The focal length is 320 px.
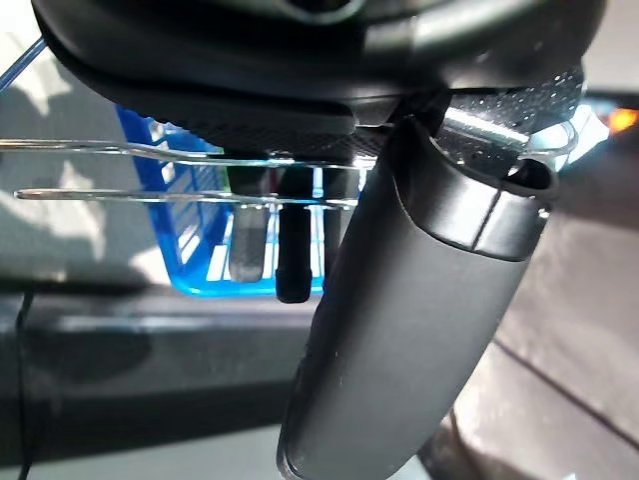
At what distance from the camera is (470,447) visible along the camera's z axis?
0.857 meters

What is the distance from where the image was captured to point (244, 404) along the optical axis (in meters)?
0.681

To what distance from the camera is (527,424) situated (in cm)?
79.4

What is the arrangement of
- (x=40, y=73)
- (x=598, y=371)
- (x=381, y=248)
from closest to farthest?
1. (x=381, y=248)
2. (x=40, y=73)
3. (x=598, y=371)

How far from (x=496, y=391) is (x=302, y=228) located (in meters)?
0.941

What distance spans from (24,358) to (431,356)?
643mm

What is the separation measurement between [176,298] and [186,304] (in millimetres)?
24

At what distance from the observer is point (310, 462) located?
91mm

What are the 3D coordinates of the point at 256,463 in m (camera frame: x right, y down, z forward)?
(-0.145, 0.463, 0.654)

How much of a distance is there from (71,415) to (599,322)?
1030 mm

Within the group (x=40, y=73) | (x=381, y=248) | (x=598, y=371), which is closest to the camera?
(x=381, y=248)

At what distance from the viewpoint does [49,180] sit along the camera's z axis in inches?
20.63

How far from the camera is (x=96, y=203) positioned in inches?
22.17

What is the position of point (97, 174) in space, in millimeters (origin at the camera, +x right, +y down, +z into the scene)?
(-390, -103, 545)

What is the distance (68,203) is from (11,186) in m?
0.076

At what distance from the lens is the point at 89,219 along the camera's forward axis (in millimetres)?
570

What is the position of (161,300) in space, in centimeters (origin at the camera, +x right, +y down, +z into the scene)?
(-30.2, 11.8, 58.7)

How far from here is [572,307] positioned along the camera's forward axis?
725 mm

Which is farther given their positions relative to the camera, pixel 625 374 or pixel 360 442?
pixel 625 374

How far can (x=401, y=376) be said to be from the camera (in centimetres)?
7.7

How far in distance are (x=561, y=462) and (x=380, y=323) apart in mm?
982

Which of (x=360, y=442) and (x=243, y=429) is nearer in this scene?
(x=360, y=442)
